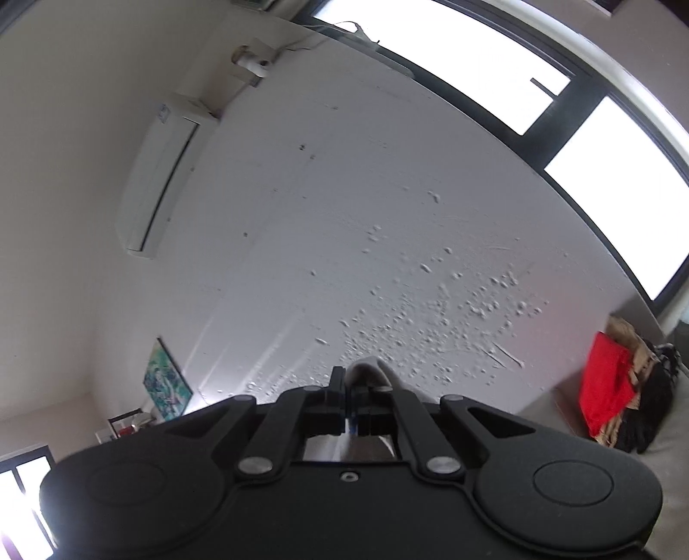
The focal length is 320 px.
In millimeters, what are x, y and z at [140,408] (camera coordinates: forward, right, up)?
(1869, -1525, -797)

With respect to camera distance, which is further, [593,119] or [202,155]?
[202,155]

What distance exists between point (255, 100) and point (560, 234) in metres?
1.181

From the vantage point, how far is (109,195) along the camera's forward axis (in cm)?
146.0

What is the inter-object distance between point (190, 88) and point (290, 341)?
139.4 cm

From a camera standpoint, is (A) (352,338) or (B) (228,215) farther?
(B) (228,215)

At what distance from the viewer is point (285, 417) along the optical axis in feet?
0.261

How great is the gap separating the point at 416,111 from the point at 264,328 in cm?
90.7

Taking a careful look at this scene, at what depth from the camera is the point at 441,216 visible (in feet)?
2.725

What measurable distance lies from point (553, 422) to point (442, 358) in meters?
0.367

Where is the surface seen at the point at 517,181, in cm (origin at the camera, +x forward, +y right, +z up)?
(72.2, 43.8, 30.6)

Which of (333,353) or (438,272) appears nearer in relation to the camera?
(438,272)

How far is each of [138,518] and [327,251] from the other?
98.7cm

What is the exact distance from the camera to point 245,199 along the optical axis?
113.5 cm

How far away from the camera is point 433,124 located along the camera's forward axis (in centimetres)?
80.0

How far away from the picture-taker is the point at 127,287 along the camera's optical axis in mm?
1708

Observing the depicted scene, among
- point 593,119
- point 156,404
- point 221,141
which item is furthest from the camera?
point 156,404

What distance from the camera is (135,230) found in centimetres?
128.4

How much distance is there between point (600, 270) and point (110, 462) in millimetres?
927

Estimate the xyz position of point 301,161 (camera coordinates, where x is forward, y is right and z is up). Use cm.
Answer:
(100.5, -16.7, 46.1)

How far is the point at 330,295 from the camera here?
3.346ft

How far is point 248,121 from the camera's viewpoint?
1.094 meters

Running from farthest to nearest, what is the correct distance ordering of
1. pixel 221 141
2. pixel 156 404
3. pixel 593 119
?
pixel 156 404 > pixel 221 141 > pixel 593 119
